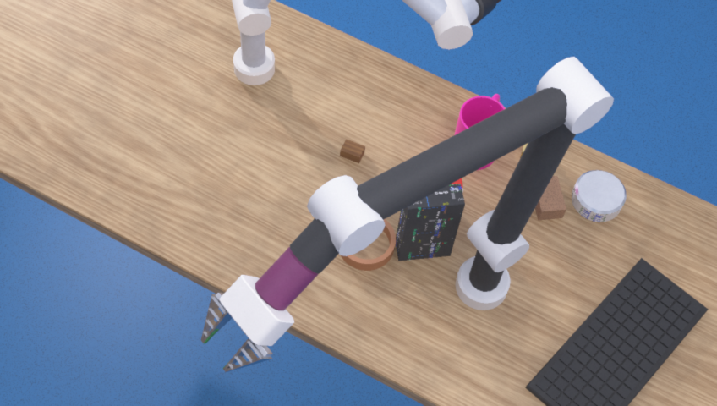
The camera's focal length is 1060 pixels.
1. Q: distance between the keyboard seen at (620,342) and the box seen at (551,202) in centimeters? Don't use digits.
twenty-five centimetres
2. How far does the camera sit from the keyboard seen at (620,342) in centimeters? Don't use digits.
one hundred sixty-two centimetres
3. How far away from the viewer does the block seen at (353,150) sit in centimeters? Don't use digits.
one hundred seventy-six centimetres
4. What's the camera depth reading for the box seen at (551,202) in centimeters? Don't use digits.
one hundred seventy-two centimetres
5. If I'm looking through this camera, how far away is pixel (593,382) in centimeters? Don't use digits.
one hundred fifty-nine centimetres
6. Need depth of pixel (313,308) from the camera. Measure in centimeters. Don't use digits.
one hundred sixty-four centimetres
